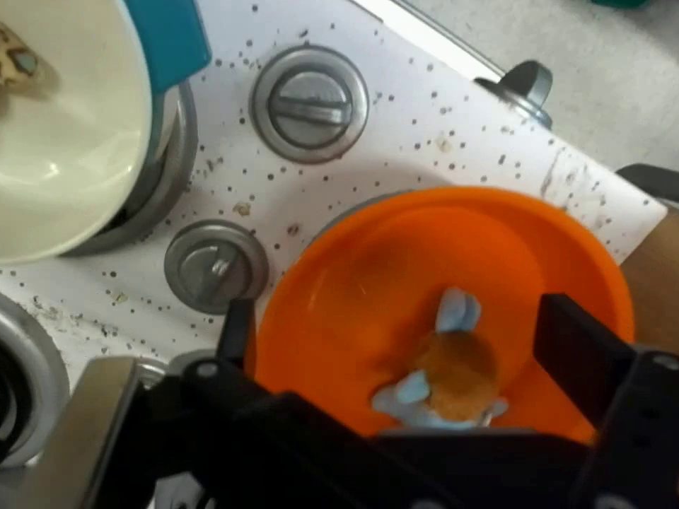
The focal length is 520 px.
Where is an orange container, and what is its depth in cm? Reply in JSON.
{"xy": [478, 239], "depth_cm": 23.5}
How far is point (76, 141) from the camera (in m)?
0.21
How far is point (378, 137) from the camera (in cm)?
24.8
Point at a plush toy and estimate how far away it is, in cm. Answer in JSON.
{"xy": [443, 398], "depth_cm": 23.1}
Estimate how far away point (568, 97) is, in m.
0.78
